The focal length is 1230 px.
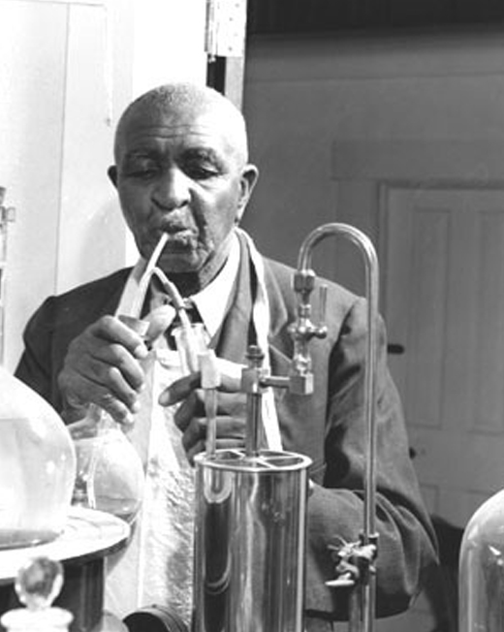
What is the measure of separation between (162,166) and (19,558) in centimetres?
71

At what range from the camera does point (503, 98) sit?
12.0ft

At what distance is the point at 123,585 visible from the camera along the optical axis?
1574 mm

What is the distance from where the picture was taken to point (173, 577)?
5.11 feet

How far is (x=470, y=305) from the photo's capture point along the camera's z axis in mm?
3695

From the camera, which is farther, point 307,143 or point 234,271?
point 307,143

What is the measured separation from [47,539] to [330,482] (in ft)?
2.02

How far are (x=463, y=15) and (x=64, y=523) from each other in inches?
111

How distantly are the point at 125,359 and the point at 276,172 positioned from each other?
250 cm

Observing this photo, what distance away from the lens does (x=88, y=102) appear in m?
1.95

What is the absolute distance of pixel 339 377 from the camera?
63.9 inches

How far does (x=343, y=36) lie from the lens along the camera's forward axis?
12.5 ft

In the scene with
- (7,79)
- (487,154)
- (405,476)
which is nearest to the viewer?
(405,476)

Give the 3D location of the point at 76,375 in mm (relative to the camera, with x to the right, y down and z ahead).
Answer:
(-201, 68, 1408)

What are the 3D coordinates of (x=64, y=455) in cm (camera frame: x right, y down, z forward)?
(-17, 12, 109)

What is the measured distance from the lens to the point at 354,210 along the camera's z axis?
12.7ft

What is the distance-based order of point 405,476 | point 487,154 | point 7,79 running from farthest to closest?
1. point 487,154
2. point 7,79
3. point 405,476

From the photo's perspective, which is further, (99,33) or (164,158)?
(99,33)

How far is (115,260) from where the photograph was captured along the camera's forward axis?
6.36 feet

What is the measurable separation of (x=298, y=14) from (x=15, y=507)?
2.89 metres

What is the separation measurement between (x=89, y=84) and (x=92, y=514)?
952 mm

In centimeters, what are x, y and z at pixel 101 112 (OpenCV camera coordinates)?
(-24, -32, 194)

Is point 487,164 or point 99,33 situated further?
point 487,164
